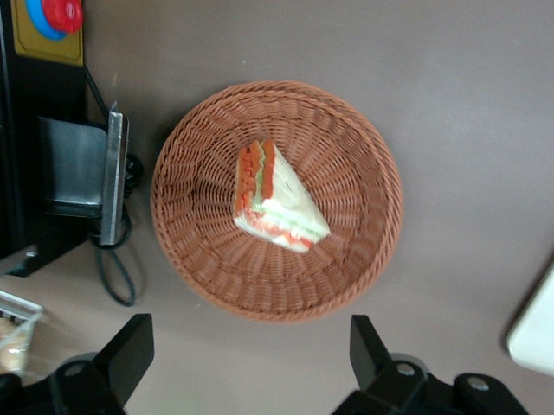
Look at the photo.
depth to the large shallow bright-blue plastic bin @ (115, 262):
Not in this picture
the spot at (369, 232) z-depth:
41.1 centimeters
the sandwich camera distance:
31.0 centimeters
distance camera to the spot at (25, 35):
29.4 centimeters
